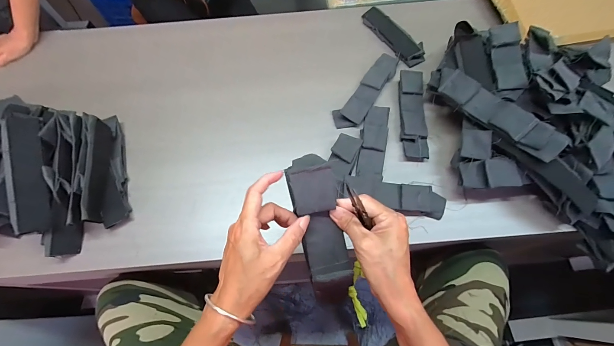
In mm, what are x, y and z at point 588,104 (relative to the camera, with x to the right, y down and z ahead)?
(445, -108, 431)

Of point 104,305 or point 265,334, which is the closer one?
point 104,305

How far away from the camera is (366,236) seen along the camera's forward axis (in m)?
0.28

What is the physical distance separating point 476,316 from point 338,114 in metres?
0.41

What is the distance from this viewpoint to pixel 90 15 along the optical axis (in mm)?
1587

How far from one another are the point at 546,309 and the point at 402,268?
1234 mm

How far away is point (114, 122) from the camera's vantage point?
0.54 m

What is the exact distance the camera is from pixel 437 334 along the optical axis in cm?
26.1

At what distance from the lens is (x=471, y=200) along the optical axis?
1.539 ft

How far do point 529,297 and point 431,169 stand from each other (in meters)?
1.07

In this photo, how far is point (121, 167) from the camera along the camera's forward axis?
50.7 cm

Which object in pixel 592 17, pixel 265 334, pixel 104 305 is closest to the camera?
pixel 104 305

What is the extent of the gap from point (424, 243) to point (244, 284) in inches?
12.72

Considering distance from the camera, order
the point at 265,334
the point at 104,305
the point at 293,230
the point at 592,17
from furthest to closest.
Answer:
the point at 265,334, the point at 592,17, the point at 104,305, the point at 293,230

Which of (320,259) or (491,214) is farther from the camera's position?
(491,214)

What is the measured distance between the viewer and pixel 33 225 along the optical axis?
42.7 centimetres

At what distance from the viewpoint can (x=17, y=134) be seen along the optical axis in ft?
1.43

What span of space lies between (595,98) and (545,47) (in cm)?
11.6

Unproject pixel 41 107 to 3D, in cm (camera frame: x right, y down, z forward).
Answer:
(-49.7, -12.2, 51.0)

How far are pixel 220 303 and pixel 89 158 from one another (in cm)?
37.1

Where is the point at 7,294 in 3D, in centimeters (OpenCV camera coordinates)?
(-97.3, 39.3, 88.4)

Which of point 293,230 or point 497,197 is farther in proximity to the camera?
point 497,197

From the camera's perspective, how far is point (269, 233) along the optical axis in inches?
13.47
